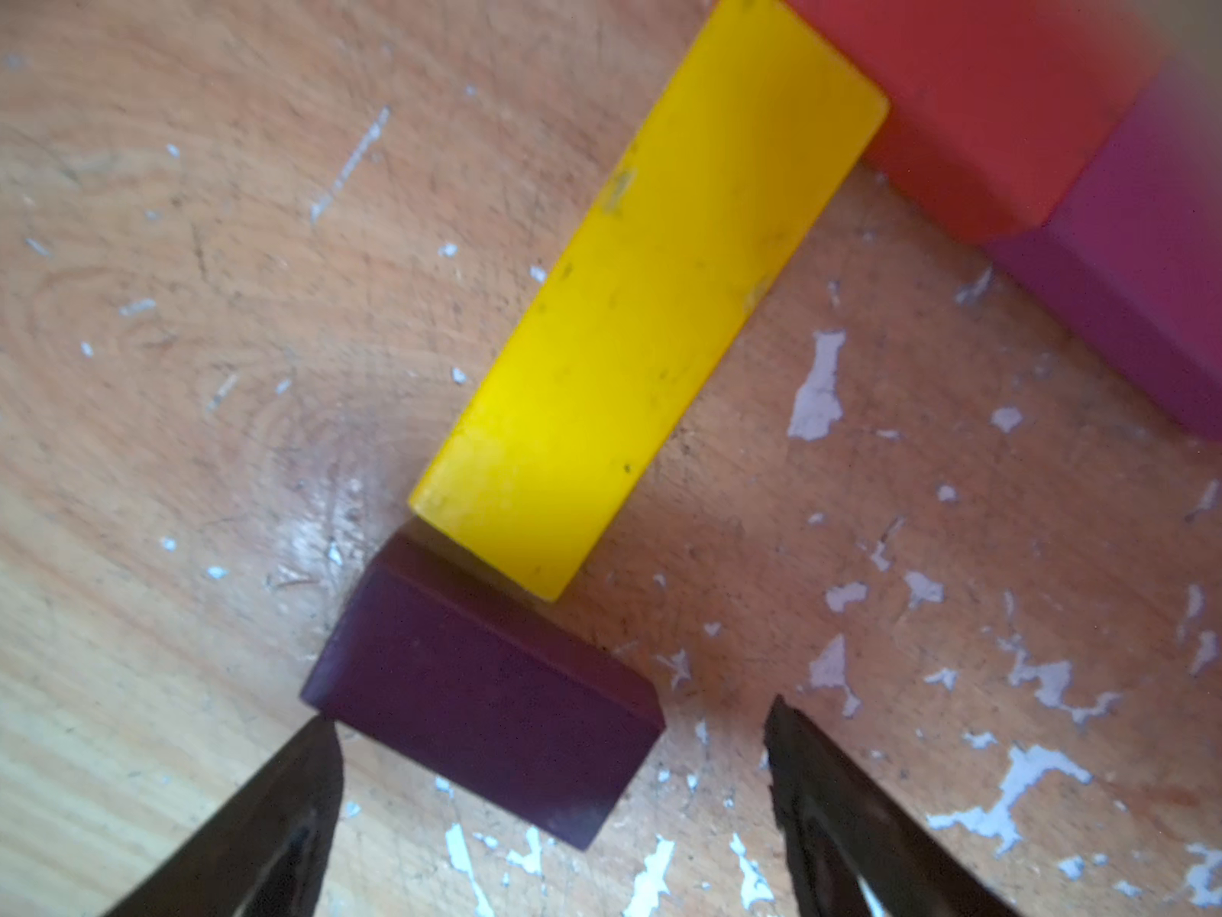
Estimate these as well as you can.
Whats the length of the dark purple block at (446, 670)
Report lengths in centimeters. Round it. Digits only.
6
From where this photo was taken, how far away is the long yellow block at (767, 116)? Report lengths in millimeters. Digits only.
81
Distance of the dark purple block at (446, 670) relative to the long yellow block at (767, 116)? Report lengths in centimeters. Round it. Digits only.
10
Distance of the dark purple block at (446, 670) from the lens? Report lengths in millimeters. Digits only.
91
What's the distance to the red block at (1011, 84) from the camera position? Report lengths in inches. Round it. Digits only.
3
